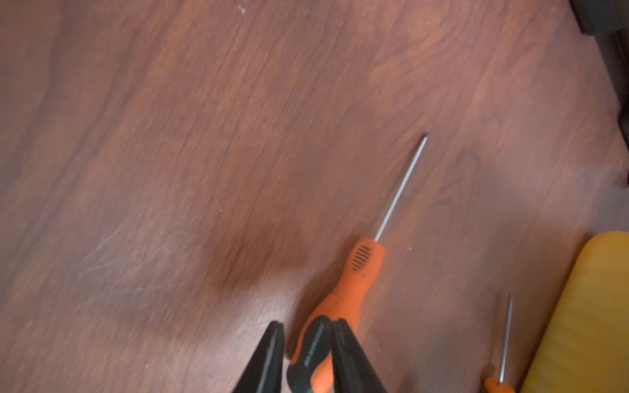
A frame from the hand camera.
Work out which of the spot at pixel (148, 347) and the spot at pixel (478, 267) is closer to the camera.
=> the spot at pixel (148, 347)
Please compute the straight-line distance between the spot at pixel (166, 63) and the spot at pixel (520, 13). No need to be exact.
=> 225 mm
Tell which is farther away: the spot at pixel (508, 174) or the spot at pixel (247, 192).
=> the spot at pixel (508, 174)
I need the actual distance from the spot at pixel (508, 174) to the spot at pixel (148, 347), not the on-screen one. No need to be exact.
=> 251 mm
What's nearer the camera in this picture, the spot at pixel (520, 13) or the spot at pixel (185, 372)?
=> the spot at pixel (185, 372)
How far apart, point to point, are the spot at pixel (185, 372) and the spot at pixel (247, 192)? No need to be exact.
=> 87 mm
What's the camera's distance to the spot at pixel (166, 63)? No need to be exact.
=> 89 mm
